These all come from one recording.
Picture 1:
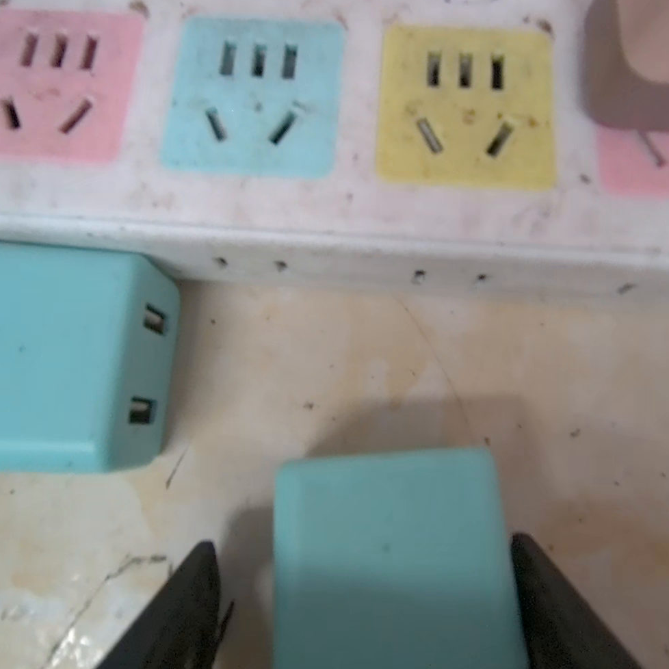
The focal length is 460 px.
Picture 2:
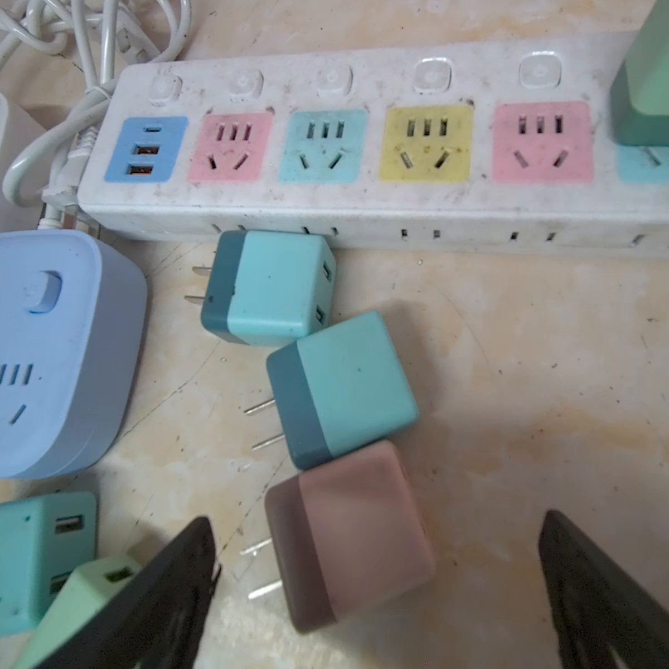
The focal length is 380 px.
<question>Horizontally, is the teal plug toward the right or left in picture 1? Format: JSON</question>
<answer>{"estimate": "left"}</answer>
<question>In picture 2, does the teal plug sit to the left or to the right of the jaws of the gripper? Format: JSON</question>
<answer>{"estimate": "left"}</answer>
